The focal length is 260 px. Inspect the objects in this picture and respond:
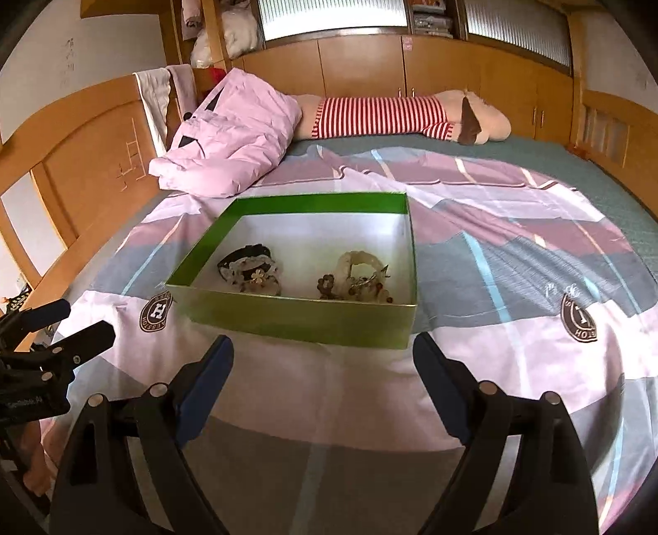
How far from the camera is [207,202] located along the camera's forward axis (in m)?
0.590

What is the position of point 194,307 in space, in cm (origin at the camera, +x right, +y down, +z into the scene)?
(-16.0, 4.8, 27.3)

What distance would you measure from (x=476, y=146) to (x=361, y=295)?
84.0 centimetres

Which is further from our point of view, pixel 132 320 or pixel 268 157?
pixel 268 157

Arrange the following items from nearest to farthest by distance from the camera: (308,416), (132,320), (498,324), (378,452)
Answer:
1. (378,452)
2. (308,416)
3. (498,324)
4. (132,320)

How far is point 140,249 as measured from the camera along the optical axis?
1.579 ft

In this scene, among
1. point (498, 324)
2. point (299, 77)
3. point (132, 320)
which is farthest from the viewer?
point (299, 77)

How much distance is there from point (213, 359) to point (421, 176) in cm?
59.4

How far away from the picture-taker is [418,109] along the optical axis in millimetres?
809

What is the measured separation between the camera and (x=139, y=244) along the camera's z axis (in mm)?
502

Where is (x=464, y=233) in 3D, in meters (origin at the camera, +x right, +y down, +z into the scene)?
(0.200, -0.050, 0.336)

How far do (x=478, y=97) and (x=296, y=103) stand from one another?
0.745 m

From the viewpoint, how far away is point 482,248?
314mm

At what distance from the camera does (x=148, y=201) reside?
0.645 meters

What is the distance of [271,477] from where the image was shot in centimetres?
16.1

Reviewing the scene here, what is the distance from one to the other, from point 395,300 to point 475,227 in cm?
20.6

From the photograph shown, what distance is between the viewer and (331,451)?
0.177m

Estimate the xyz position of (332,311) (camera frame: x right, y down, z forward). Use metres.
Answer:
(0.003, 0.038, 0.220)

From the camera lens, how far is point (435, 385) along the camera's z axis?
0.279ft

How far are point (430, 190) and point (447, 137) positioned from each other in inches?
19.49

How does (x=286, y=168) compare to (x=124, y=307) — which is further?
(x=286, y=168)

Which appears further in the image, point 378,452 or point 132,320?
point 132,320

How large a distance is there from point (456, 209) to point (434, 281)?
0.530 feet
